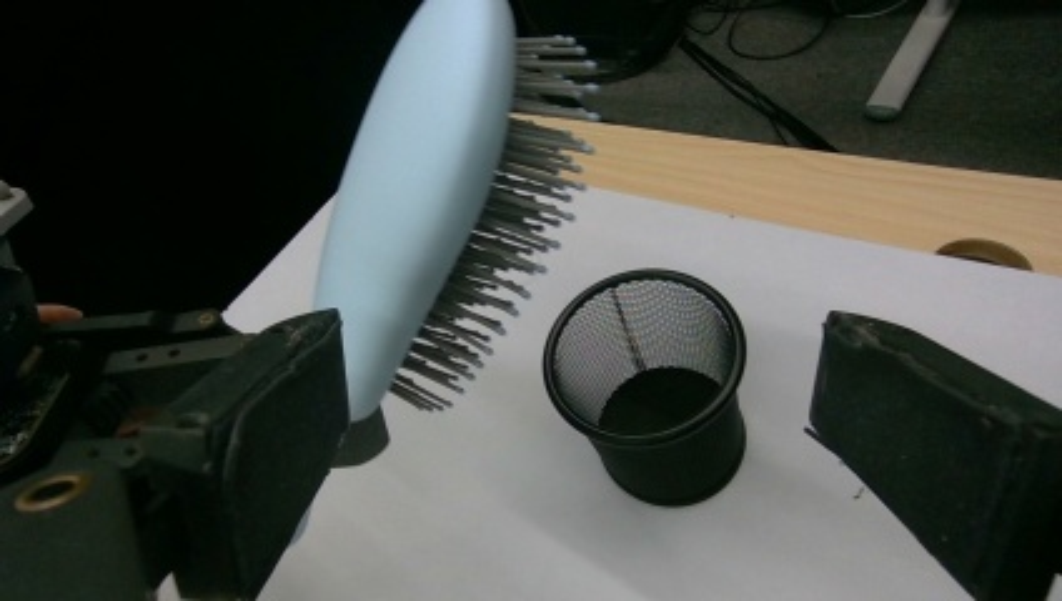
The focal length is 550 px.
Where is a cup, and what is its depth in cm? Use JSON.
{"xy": [642, 356], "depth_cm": 32.1}
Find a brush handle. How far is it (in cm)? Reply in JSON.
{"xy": [419, 174], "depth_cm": 10.6}
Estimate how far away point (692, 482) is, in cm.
26.9
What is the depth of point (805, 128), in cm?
127.1
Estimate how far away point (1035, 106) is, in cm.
111.7
